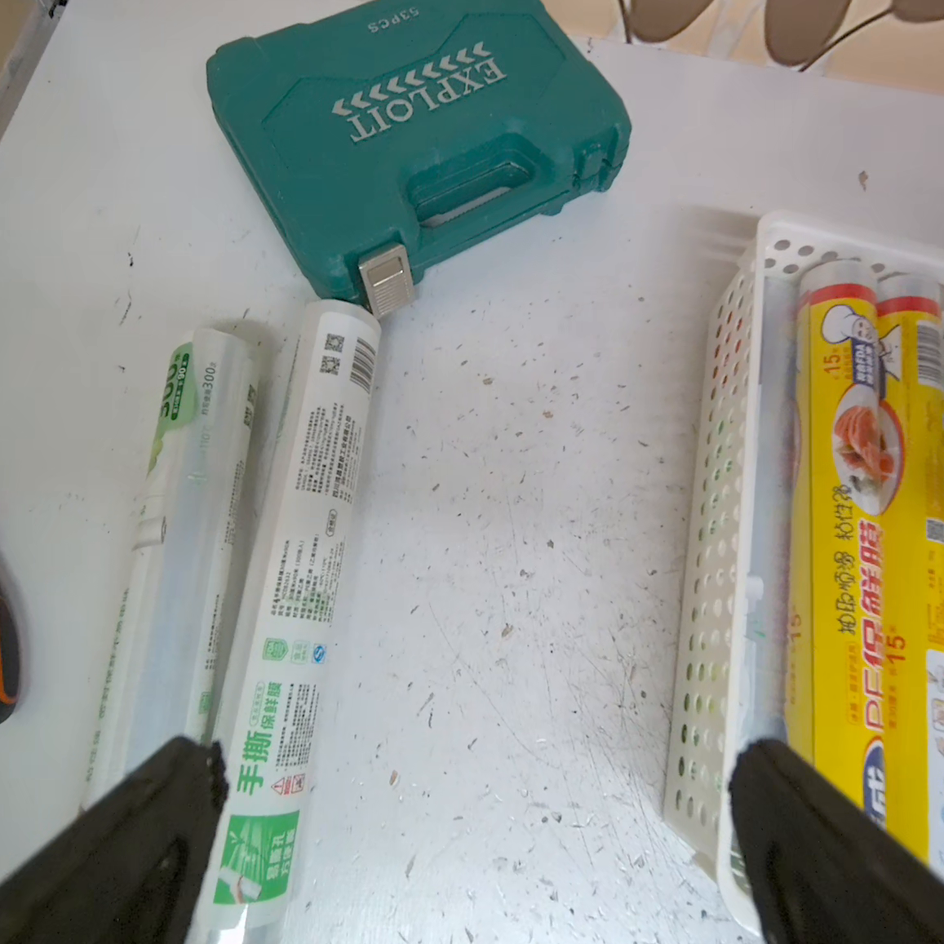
Q: End effector frame, image vertical: up or down toward the green tool case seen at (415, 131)?
(A) up
(B) down
A: A
Q: Can you confirm the clearer roll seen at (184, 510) lies to the right of the end effector?
(A) Yes
(B) No
A: B
Q: Based on this wrist cam shot, is the barcode left of where the TCP is now?
(A) No
(B) Yes
A: B
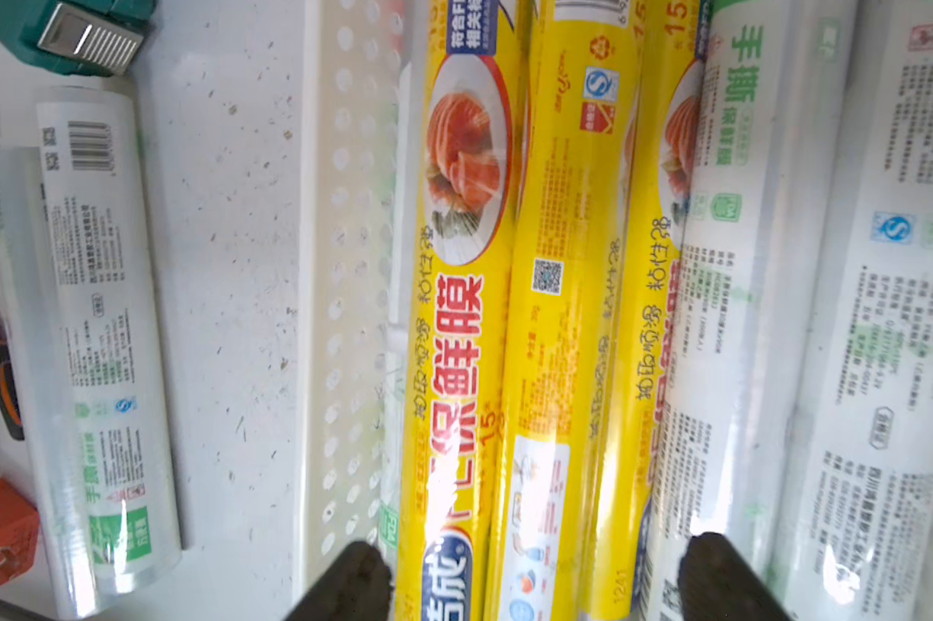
Q: End effector frame, image vertical: up or down toward the white-and-green rolls seen at (888, 228)?
(A) down
(B) up
A: B
Q: Can you confirm the yellow rolls seen at (462, 228) lies to the right of the end effector?
(A) No
(B) Yes
A: A
Q: Based on this wrist cam shot, is the white-and-green rolls seen at (888, 228) left of where the TCP is now?
(A) Yes
(B) No
A: B
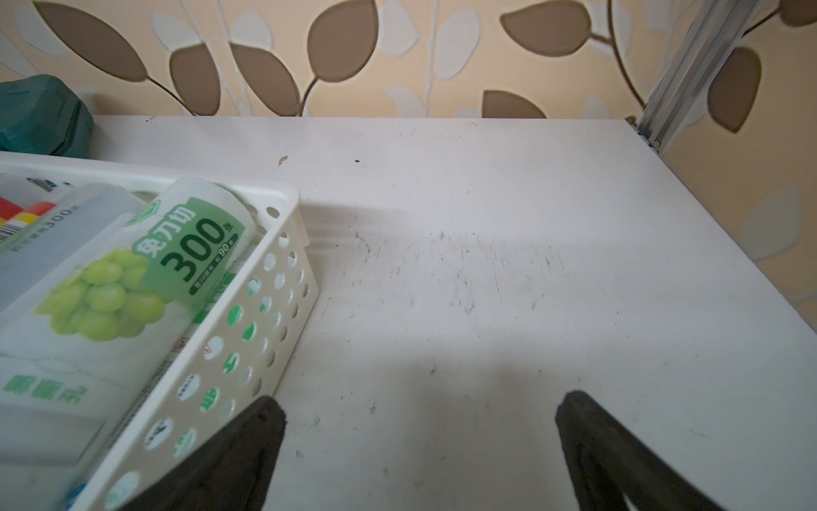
Q: End effector frame, image vertical: up or down toward the green-print roll?
(A) down
(B) up
A: B
Q: Can you confirm the green-print roll lies to the right of the end effector?
(A) Yes
(B) No
A: B
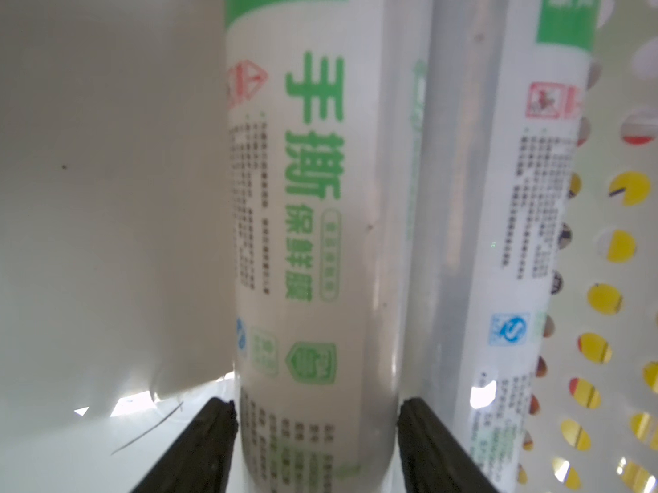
Q: End effector frame, image vertical: up or down toward the basket seen at (653, 302)?
(A) down
(B) up
A: B
Q: Can you confirm the basket seen at (653, 302) lies to the right of the end effector?
(A) No
(B) Yes
A: B
